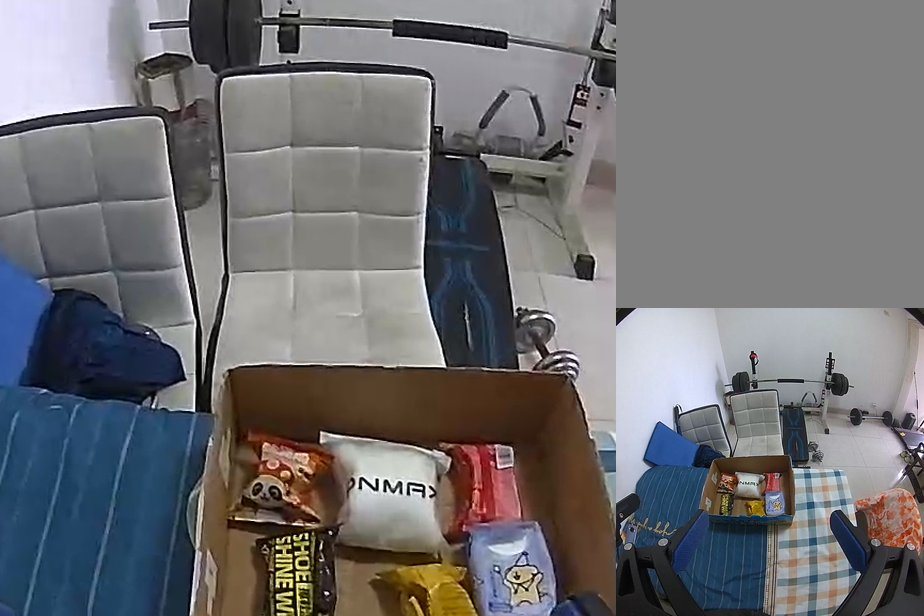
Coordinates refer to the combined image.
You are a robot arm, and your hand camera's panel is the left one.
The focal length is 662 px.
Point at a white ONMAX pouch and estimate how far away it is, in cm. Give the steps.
Location: (390, 495)
Endpoints: (378, 550), (390, 442)
Apparent size = √((390 - 378)² + (550 - 442)²) = 109 px
Actual size ≈ 9.7 cm
Depth = focal length · actual size / apparent size = 662 · 9.7 / 109 = 58.9 cm
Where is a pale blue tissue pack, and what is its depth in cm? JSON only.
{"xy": [506, 573], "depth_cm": 50.9}
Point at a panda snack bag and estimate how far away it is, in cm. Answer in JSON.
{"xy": [283, 484], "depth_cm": 57.7}
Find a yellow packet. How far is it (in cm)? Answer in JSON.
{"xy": [428, 593], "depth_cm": 49.7}
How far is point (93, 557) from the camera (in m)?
0.589
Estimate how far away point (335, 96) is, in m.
1.124
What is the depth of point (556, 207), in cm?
222.0
